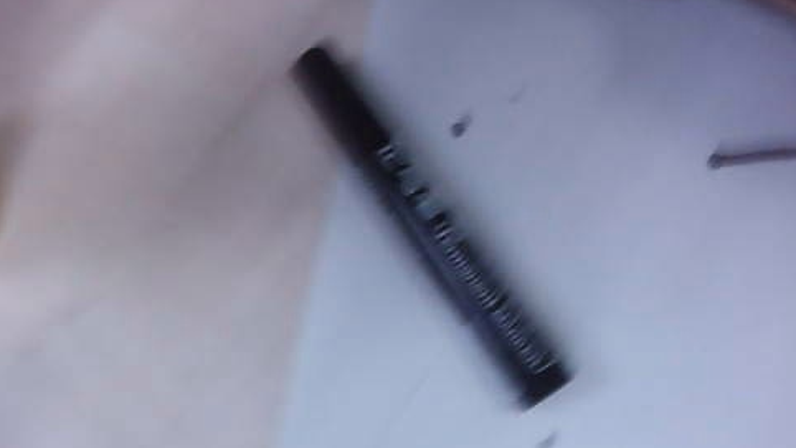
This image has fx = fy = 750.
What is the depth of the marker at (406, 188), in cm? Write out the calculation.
True size ≈ 13.9 cm
Endpoints: (309, 52), (552, 394)
Size in the image = √((552 - 309)² + (394 - 52)²) = 420 px
Depth = focal length × true size / size in the image = 750 × 13.9 / 420 = 24.8 cm
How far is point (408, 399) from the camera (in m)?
0.233
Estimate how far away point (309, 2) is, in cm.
27.8
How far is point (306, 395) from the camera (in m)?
0.235
